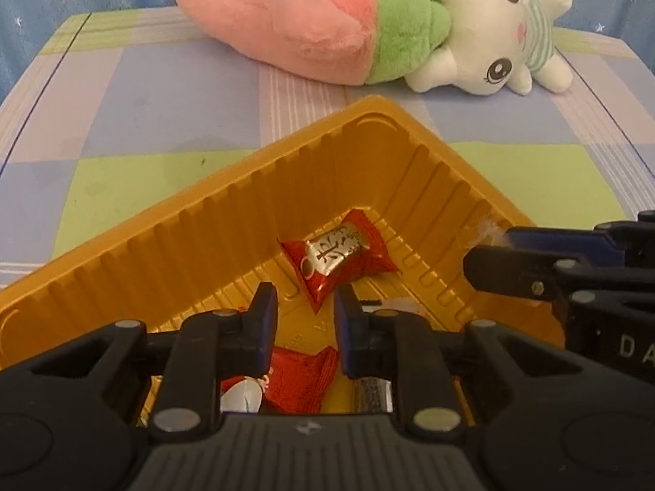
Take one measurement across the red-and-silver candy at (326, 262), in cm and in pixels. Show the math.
Physical size: about 5.8 cm
Edges: (297, 277), (381, 235)
Size in the image = sqrt((381 - 297)^2 + (277 - 235)^2) = 94 px
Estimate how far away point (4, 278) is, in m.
0.251
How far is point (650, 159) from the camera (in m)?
0.355
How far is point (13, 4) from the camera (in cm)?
51.6
